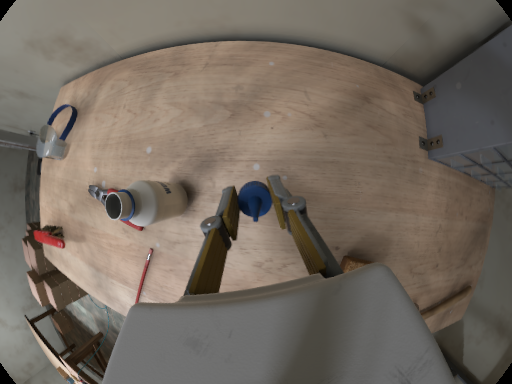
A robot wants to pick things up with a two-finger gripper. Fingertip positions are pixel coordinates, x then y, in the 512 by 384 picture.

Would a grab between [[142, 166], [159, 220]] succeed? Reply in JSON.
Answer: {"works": false, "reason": "slips"}

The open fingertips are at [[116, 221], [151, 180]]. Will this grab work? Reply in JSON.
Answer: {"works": true}

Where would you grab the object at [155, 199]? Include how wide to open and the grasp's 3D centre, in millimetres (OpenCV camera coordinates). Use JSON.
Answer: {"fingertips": [[126, 177], [143, 227]], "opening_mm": 61, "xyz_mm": [-135, 11, 175]}

